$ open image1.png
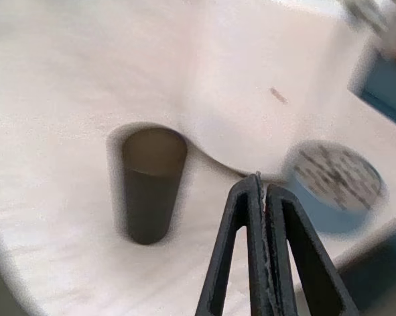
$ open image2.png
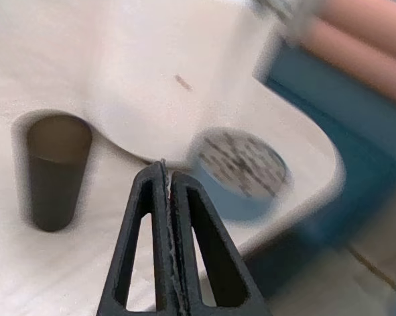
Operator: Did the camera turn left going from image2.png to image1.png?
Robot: yes
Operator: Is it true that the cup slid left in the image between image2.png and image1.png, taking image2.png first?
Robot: no
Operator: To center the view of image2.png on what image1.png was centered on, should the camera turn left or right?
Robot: left
